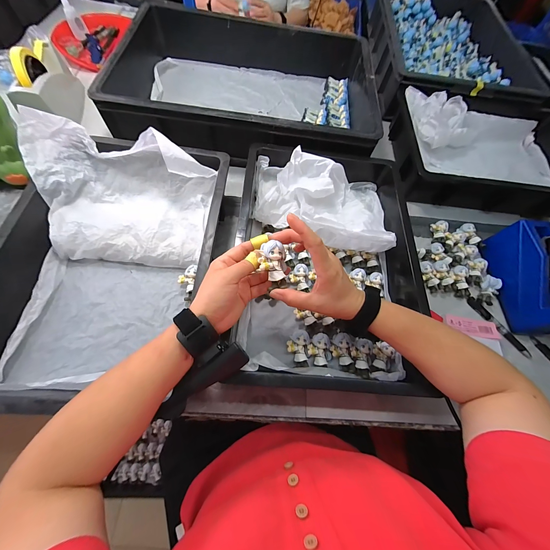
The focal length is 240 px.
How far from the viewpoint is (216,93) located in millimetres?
646

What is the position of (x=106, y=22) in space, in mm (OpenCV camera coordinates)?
(-507, -762, 709)

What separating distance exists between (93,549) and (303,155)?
55.5 centimetres

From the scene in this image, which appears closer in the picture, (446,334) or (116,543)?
(446,334)

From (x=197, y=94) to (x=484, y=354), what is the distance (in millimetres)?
822

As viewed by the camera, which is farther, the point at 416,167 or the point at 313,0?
the point at 313,0

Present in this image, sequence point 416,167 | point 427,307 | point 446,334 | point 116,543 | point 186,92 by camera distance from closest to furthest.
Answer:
point 446,334, point 427,307, point 416,167, point 186,92, point 116,543

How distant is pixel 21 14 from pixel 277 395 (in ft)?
3.860

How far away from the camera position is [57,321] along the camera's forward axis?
384 mm

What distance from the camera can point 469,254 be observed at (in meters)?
0.479

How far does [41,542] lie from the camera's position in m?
0.182

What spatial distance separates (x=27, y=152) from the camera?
373 millimetres

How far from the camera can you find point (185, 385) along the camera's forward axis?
27.8cm

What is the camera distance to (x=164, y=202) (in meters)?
0.451

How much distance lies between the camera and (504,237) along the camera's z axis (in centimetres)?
45.1

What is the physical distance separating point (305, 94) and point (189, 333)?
0.763m

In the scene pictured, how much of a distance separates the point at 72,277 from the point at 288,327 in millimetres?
385

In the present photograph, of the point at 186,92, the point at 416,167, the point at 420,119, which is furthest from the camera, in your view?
the point at 186,92

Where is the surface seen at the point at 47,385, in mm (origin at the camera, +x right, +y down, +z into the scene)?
(-291, 142, 301)

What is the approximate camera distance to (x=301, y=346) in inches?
15.01

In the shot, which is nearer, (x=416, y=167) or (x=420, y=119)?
(x=416, y=167)

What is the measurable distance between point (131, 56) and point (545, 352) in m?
1.120

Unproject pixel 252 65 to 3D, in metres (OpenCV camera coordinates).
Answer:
(-0.065, -0.607, 0.680)
